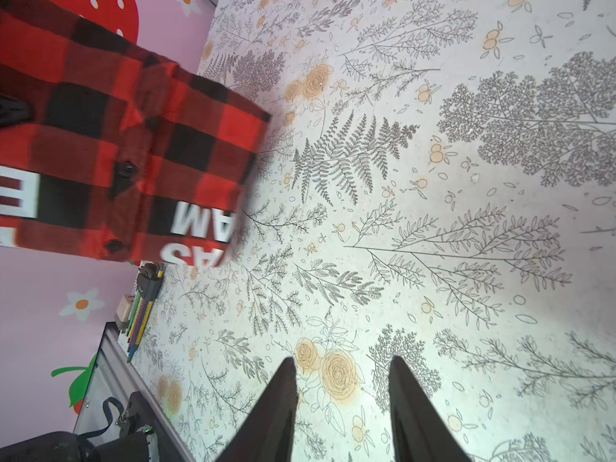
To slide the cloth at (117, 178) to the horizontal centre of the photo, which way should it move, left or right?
Right.
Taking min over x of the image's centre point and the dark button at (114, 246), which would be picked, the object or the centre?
The object.
